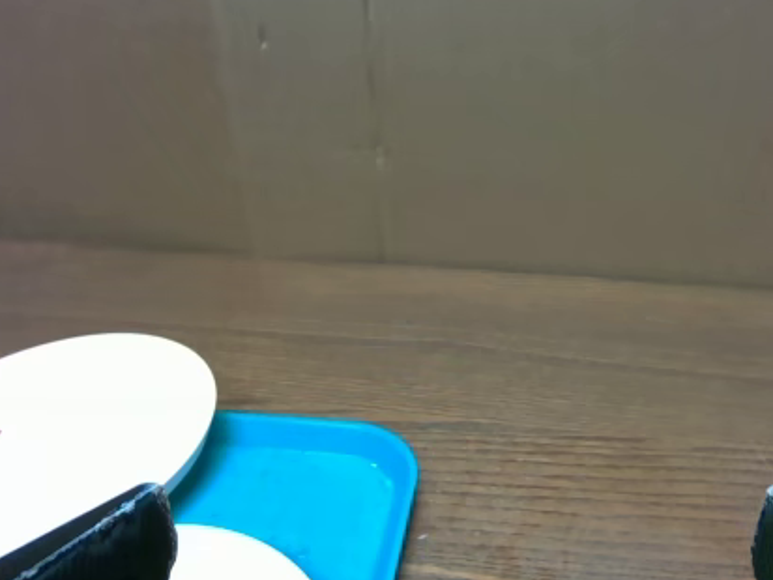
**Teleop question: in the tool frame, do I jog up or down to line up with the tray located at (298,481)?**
down

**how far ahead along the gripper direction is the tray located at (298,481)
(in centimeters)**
20.2 cm

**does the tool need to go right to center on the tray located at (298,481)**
nope

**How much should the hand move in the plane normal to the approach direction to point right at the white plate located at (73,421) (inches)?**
left 9.7 in, down 6.3 in

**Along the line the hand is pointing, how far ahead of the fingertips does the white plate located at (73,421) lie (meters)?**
0.239 m

